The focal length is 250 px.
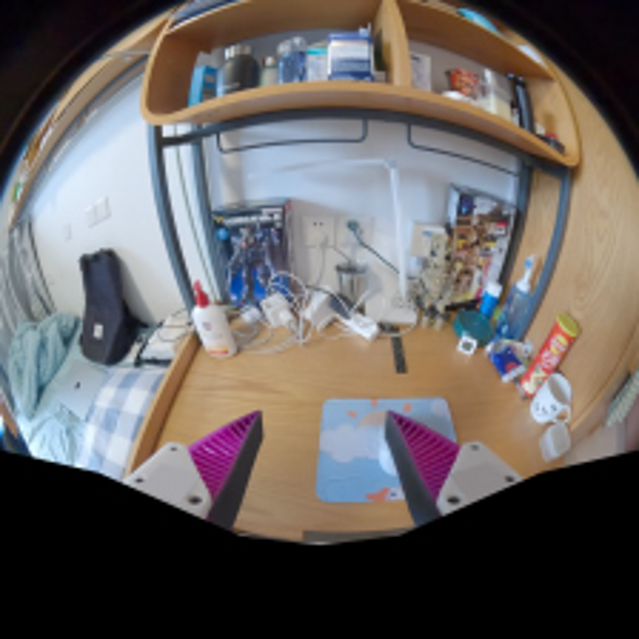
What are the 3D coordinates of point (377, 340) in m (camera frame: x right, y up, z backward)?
(0.143, -0.054, -0.603)

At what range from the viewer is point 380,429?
0.420m

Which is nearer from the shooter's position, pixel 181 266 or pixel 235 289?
pixel 181 266

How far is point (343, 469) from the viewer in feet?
1.197

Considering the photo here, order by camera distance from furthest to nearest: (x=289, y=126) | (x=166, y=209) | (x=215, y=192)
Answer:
(x=215, y=192) > (x=289, y=126) > (x=166, y=209)

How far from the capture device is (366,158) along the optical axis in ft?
1.644

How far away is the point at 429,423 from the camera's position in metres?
0.417

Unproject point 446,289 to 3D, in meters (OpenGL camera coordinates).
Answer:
(0.347, 0.080, -0.621)

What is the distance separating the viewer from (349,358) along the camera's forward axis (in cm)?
56.6

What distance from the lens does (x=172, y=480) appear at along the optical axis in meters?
0.066

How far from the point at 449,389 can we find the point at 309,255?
1.625 feet

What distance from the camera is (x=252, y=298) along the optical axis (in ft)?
2.282

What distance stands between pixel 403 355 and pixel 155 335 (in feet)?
2.491

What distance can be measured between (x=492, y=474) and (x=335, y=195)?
0.628 meters

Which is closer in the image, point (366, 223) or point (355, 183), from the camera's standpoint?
point (355, 183)

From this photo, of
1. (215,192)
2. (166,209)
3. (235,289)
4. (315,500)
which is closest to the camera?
(315,500)

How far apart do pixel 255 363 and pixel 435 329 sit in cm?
47.1

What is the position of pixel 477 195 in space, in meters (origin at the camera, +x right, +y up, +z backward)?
(0.380, 0.297, -0.455)

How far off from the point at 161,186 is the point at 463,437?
76.5 cm

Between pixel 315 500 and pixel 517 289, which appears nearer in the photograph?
pixel 315 500

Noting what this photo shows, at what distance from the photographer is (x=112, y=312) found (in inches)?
28.33

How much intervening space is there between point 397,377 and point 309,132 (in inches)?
23.72

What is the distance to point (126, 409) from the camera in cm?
47.5
